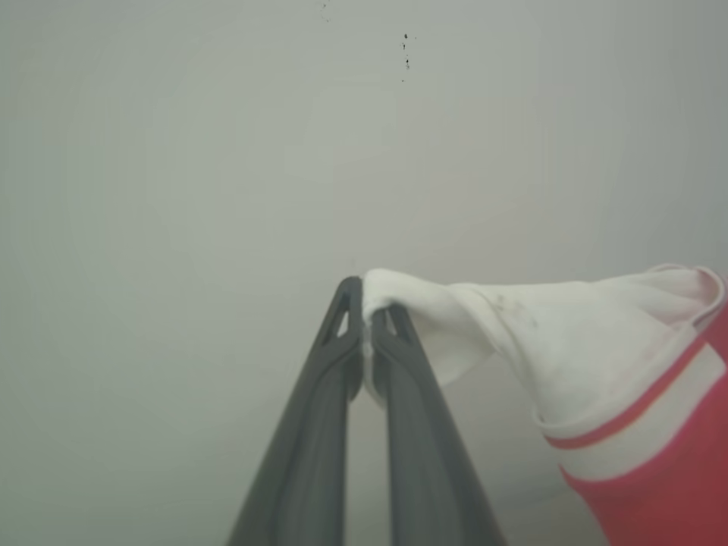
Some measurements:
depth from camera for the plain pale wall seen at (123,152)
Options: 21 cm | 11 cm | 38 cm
38 cm
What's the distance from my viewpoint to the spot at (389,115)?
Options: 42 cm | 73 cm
42 cm
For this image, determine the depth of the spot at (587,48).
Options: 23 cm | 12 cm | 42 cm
42 cm
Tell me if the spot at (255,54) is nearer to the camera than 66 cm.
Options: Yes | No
Yes
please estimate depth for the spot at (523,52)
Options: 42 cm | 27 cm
42 cm
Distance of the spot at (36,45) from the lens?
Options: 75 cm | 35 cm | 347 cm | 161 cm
35 cm
